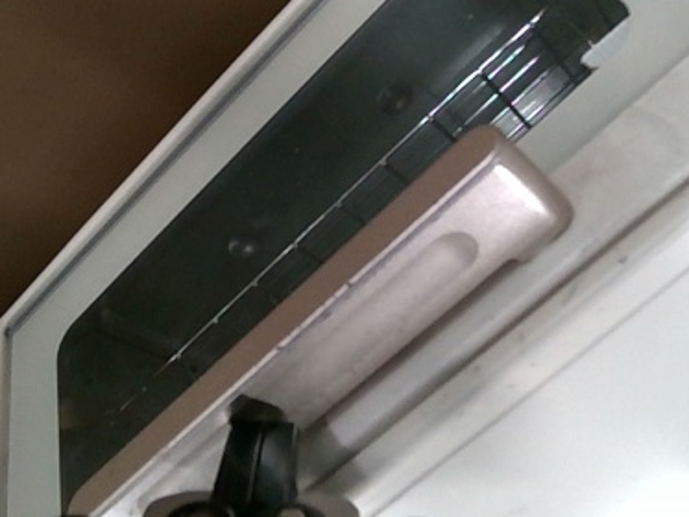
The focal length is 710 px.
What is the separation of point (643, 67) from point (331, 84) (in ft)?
0.390

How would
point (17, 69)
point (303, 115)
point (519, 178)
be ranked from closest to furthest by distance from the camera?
point (519, 178), point (303, 115), point (17, 69)

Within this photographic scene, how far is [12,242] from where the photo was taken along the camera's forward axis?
330mm

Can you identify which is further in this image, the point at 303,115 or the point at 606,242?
the point at 303,115

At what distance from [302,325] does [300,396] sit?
0.063ft

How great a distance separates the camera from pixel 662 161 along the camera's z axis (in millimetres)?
142

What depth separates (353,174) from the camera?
277mm

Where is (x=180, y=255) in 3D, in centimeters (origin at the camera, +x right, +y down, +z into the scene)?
(-6.5, -0.1, 27.9)

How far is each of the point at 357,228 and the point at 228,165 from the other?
0.055 metres

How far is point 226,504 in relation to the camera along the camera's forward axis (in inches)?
4.59

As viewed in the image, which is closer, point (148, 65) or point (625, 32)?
point (625, 32)

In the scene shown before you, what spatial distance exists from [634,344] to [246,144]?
0.153 metres

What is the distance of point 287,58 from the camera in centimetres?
26.1

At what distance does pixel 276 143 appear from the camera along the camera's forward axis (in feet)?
0.848

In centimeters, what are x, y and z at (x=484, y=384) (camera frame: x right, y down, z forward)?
(2.9, 2.6, 15.0)

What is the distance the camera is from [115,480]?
6.48 inches

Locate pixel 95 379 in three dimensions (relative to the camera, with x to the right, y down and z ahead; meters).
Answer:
(-0.098, 0.047, 0.278)

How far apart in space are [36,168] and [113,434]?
0.126m

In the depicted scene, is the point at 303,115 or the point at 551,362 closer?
the point at 551,362

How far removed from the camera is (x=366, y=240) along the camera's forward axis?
14.5cm

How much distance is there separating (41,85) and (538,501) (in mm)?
239

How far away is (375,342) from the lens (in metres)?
0.153

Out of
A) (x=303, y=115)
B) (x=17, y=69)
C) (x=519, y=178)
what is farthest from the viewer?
(x=17, y=69)
